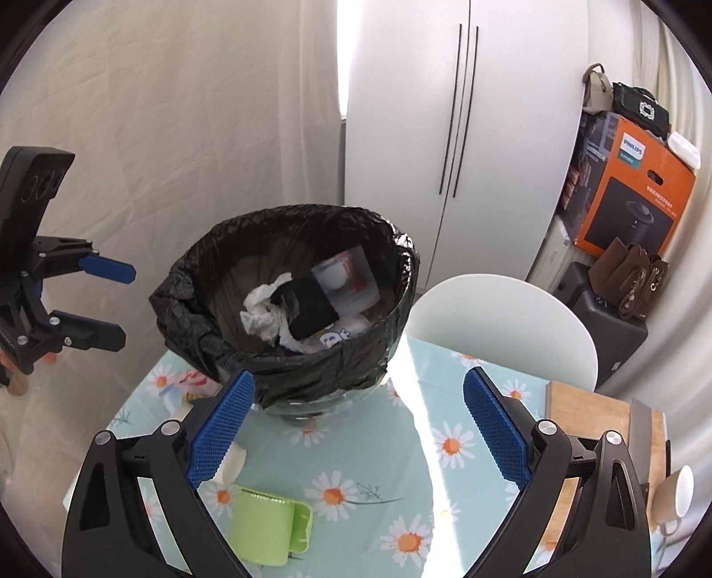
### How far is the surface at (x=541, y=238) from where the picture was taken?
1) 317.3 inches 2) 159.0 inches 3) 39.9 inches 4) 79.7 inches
3

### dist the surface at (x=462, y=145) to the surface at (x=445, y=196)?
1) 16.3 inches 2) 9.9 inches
2

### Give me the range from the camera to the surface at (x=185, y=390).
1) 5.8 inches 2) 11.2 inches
2

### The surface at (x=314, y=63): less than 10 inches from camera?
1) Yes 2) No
2

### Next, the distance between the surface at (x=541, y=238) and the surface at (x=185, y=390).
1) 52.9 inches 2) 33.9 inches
1

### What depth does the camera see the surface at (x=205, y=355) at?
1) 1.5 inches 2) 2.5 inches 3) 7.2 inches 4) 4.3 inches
3

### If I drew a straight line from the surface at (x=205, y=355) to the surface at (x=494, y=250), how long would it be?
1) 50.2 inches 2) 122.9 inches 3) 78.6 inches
1

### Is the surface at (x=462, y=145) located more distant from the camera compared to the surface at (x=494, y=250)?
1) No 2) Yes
1

